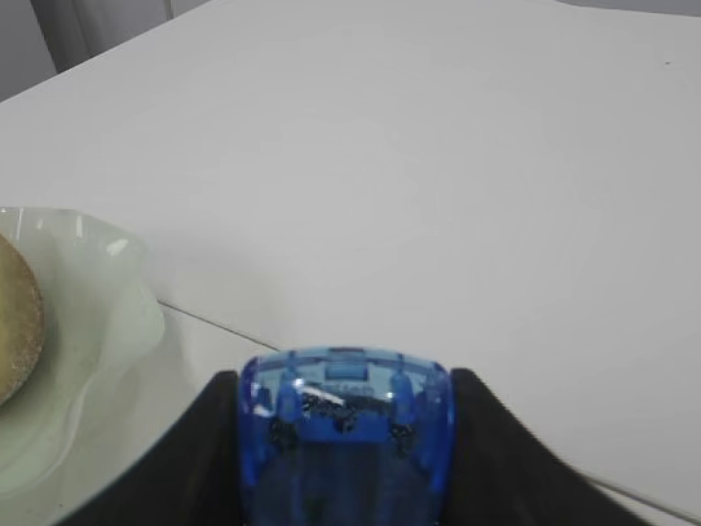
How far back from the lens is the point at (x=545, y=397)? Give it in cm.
30.5 centimeters
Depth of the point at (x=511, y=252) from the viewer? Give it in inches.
15.4 inches
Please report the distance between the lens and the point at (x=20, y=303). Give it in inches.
12.6 inches
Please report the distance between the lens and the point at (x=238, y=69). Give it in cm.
65.7 centimeters
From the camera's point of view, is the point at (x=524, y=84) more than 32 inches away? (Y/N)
N
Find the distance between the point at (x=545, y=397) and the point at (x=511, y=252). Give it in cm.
11.1 centimeters
